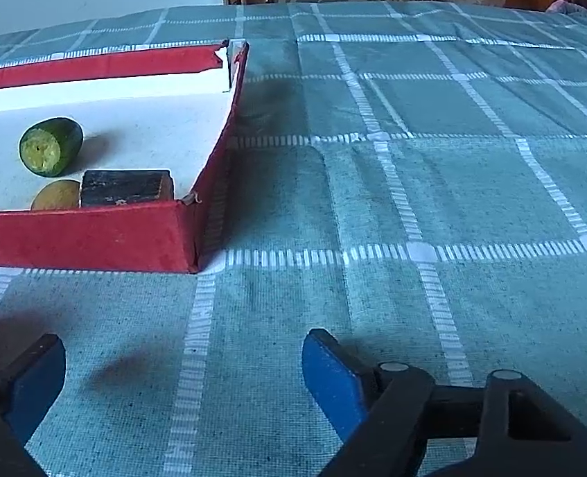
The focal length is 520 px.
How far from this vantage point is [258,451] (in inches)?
5.64

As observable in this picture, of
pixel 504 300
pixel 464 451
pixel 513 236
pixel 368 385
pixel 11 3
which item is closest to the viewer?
pixel 368 385

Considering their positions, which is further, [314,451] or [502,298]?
[502,298]

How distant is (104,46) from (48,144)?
0.287 meters

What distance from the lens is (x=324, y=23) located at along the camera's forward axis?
518 mm

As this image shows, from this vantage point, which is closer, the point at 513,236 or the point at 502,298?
the point at 502,298

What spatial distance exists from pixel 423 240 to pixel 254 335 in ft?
0.294

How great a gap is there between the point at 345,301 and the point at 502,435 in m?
0.123

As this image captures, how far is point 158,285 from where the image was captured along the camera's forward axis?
0.659 feet

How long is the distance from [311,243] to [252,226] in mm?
29

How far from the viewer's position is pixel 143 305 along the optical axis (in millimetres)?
191

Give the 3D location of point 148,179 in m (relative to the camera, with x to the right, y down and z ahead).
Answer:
(-0.057, -0.024, 0.199)

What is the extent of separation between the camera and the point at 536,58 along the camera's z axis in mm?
439

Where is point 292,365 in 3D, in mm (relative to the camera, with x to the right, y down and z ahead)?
(0, 42, 172)

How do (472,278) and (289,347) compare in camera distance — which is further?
(472,278)

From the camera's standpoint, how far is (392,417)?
0.081 meters

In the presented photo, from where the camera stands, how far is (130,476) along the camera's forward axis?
0.436 ft

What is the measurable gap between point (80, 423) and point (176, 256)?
3.04 inches

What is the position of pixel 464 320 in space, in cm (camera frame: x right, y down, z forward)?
(6.5, 3.0, 18.6)

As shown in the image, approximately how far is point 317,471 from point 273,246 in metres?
0.103

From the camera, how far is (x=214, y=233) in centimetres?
22.7

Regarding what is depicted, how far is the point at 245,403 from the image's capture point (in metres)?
0.157

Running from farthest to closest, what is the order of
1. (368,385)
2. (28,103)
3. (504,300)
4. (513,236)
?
(28,103) → (513,236) → (504,300) → (368,385)
